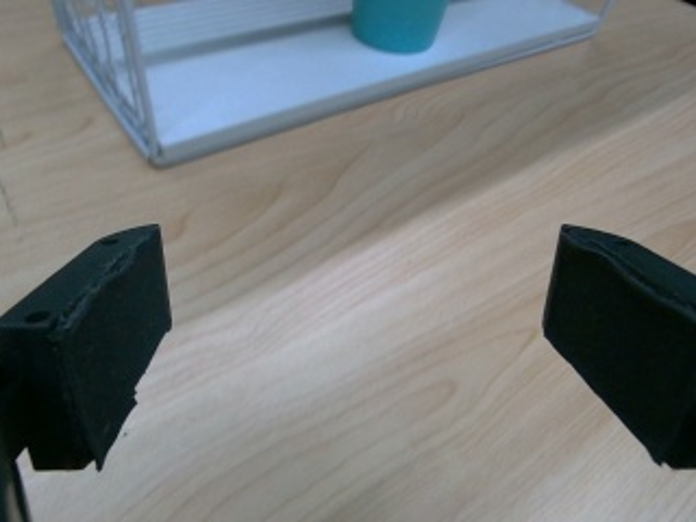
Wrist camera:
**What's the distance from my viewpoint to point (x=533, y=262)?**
0.236m

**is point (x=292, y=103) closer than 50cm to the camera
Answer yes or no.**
yes

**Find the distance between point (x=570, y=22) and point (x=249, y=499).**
0.433m

